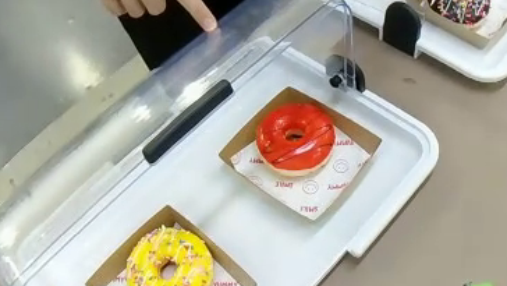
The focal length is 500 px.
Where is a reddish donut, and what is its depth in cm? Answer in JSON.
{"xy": [297, 134], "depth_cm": 59.0}
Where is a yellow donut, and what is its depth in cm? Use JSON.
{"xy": [167, 246], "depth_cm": 51.1}
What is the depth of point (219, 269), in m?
0.520
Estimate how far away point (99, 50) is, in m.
2.058
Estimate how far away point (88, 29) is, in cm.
213.7
